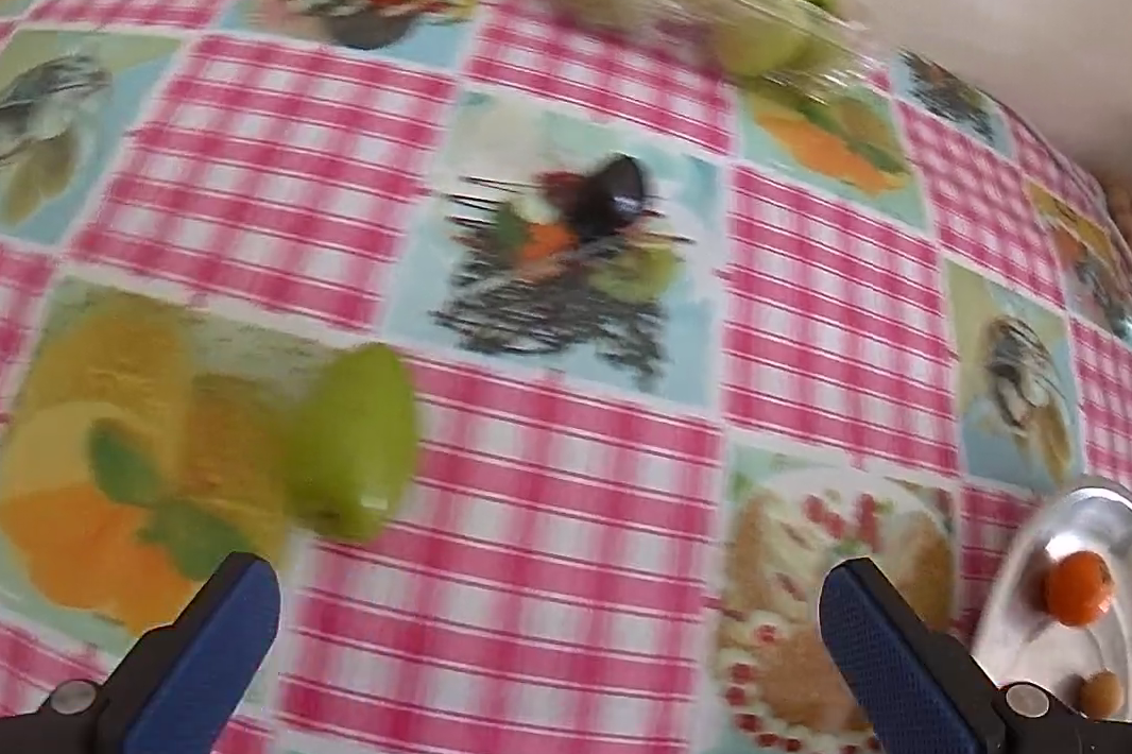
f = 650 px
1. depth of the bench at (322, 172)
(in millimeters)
approx. 230 millimeters
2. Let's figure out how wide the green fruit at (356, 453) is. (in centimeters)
approx. 3.5 centimeters
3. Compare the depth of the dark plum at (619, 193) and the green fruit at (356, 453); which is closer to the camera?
the green fruit
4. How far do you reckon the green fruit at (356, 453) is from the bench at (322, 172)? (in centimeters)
approx. 12.2 centimeters
